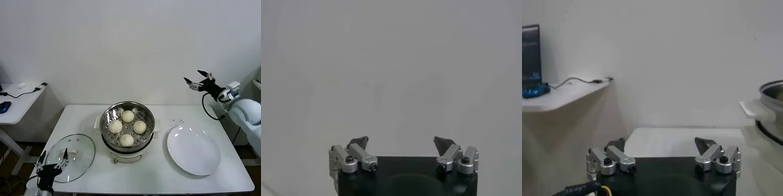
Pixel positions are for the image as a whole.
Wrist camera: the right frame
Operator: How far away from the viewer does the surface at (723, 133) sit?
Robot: From the lens, the surface at (723, 133) is about 64.5 centimetres away.
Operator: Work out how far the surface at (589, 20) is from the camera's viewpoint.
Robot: As far as I can tell, the surface at (589, 20) is 71.2 centimetres from the camera.
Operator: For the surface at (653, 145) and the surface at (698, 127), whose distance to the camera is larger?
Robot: Of the two, the surface at (653, 145) and the surface at (698, 127), the farther is the surface at (698, 127).
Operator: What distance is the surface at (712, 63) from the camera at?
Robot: The camera is separated from the surface at (712, 63) by 64.1 centimetres.
